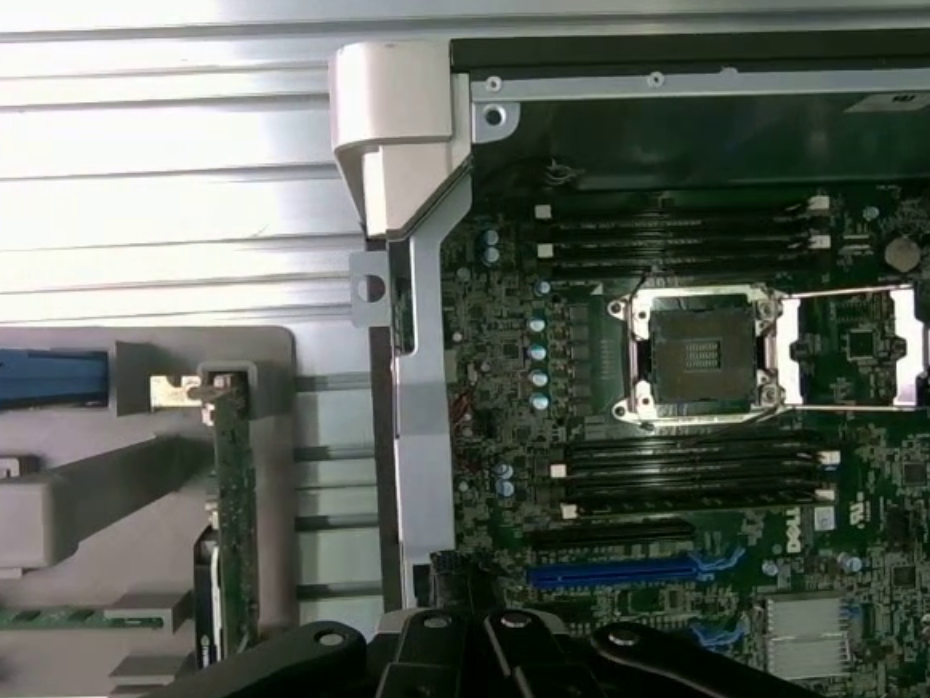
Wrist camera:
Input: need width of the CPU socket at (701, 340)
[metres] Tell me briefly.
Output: A grasp on the CPU socket at (701, 340) requires a jaw opening of about 0.082 metres.
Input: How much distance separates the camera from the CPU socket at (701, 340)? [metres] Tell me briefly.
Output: The range from the camera to the CPU socket at (701, 340) is 0.343 metres.
